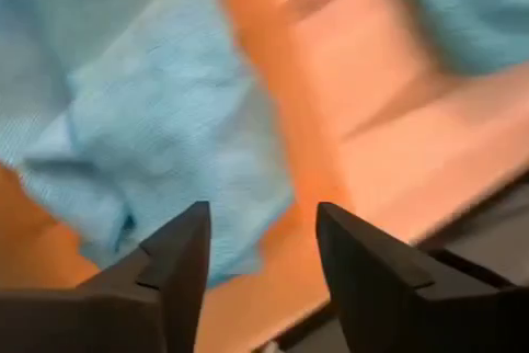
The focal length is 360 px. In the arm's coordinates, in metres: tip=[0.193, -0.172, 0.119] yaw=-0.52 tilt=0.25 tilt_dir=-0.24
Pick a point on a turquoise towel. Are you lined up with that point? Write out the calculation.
Turquoise towel: pixel (499, 3)
Spot straight below the gripper: (201, 131)
Error right in the picture: about 0.202 m
Error up in the picture: about 0.084 m
Picture right, in the arm's axes = (cos(yaw), sin(yaw)) = (cos(-0.52), sin(-0.52)) = (0.868, -0.497)
Picture up, in the arm's axes = (-sin(yaw), cos(yaw)) = (0.497, 0.868)
Move = error right * picture right + error up * picture up = 0.202 * (0.868, -0.497) + 0.084 * (0.497, 0.868) = (0.217, -0.027) m
Goal = tip + move = (0.193, -0.172) + (0.217, -0.027) = (0.410, -0.199) m
Length of the move = sqrt(0.217^2 + (-0.027)^2) = 0.219 m
Lined up (within 0.02 m)? 0.219 >= 0.02, so no
